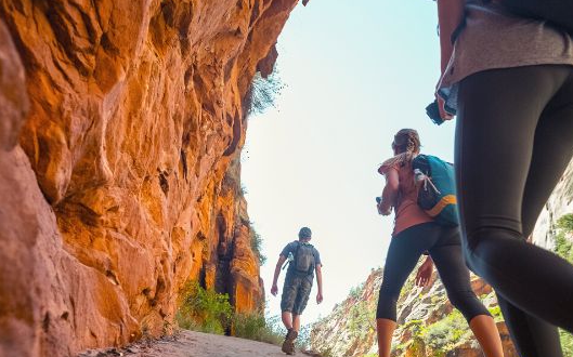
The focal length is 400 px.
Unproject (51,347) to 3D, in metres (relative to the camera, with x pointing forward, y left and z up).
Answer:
(1.36, 0.76, -0.56)

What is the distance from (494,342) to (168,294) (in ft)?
11.4

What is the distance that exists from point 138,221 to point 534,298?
10.1ft

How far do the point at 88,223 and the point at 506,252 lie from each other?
8.15ft

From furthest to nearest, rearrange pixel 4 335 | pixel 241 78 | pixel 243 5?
pixel 241 78 > pixel 243 5 > pixel 4 335

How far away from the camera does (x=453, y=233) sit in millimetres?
2861

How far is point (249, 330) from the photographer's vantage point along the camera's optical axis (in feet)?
33.7

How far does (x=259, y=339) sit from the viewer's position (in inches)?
401

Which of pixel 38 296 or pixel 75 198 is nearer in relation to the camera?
pixel 38 296

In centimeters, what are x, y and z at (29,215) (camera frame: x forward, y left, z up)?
(101, 60, -9)

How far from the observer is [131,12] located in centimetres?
239

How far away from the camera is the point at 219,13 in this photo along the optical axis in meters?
5.43

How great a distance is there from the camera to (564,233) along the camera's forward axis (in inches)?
1123

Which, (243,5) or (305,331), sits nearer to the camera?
(243,5)

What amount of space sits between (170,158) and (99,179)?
82.1 inches

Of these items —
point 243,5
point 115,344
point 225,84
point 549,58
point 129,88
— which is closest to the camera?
point 549,58

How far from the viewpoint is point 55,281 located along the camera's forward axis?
1.54 meters

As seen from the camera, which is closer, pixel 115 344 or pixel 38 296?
pixel 38 296

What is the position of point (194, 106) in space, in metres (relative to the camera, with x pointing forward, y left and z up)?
(5.71, 1.23, 0.96)

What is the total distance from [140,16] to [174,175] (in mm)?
2677

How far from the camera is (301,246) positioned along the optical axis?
8285 millimetres

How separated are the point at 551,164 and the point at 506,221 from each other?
531 mm

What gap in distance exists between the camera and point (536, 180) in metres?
1.52
